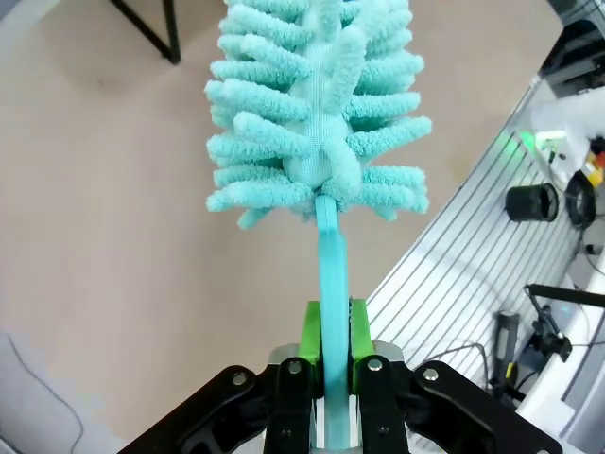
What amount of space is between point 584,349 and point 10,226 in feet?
3.851

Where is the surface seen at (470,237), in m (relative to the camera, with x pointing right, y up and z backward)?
(0.338, -0.012, -0.645)

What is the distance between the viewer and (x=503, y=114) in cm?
49.2

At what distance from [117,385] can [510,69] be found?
0.796 metres

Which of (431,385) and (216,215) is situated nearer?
(431,385)

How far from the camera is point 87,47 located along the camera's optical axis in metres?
0.329

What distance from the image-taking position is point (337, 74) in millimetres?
92

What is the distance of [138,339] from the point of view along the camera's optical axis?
35.9 centimetres

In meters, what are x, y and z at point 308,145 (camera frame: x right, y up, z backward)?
(0.001, 0.025, -0.096)

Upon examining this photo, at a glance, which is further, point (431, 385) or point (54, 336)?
point (54, 336)

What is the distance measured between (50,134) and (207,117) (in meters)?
0.202

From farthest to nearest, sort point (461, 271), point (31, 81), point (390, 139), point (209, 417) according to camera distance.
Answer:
point (461, 271) → point (31, 81) → point (390, 139) → point (209, 417)

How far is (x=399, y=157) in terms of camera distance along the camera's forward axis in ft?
1.438

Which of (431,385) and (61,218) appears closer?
(431,385)

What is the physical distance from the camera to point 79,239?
13.36 inches

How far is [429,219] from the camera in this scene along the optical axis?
0.452 metres

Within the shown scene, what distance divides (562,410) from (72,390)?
3.097 ft

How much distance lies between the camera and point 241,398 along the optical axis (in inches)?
3.51

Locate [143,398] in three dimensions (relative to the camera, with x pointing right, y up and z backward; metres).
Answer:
(-0.201, -0.208, -0.360)

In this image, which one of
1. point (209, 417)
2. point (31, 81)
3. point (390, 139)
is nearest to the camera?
point (209, 417)

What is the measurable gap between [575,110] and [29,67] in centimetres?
100.2

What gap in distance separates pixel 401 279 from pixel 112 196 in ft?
1.591

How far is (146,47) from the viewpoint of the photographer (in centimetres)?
35.1
